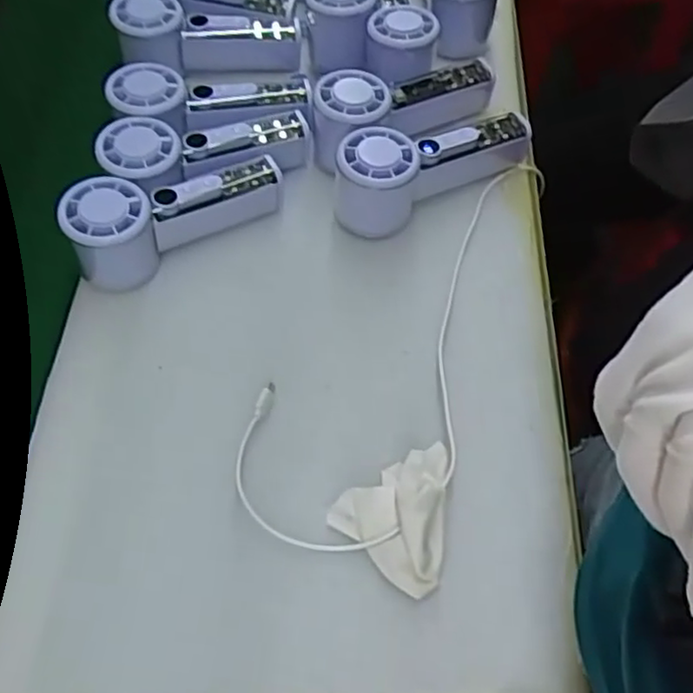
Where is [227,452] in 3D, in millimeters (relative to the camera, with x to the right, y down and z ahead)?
(-75, 68, 436)

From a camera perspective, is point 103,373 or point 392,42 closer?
point 103,373

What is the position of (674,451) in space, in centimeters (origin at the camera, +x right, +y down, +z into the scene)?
(9.3, 3.0, 19.5)

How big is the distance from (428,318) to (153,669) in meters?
0.271

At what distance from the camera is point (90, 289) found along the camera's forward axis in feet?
1.561

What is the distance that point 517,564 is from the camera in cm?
38.7

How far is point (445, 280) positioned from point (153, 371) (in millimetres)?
211

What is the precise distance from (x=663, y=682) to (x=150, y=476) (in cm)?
29.8

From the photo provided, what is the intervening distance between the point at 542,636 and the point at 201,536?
0.659 feet

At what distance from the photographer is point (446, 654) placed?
0.366 meters

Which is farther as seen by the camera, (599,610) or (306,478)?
(306,478)

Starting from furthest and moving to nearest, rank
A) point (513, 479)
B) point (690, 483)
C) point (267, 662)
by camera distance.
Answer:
1. point (513, 479)
2. point (267, 662)
3. point (690, 483)

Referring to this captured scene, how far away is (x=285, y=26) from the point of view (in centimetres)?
58.1

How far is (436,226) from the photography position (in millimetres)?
512

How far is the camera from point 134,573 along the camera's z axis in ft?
1.290

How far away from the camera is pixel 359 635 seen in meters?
0.370

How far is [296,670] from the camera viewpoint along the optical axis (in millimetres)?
363

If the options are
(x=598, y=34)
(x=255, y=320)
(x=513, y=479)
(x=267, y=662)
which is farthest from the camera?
(x=598, y=34)

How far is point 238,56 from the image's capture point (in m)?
0.586

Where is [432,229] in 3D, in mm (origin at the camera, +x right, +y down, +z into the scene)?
(64, -87, 511)

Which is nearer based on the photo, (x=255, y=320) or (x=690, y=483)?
(x=690, y=483)

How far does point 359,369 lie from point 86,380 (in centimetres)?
17.9

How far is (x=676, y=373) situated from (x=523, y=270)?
0.977 feet
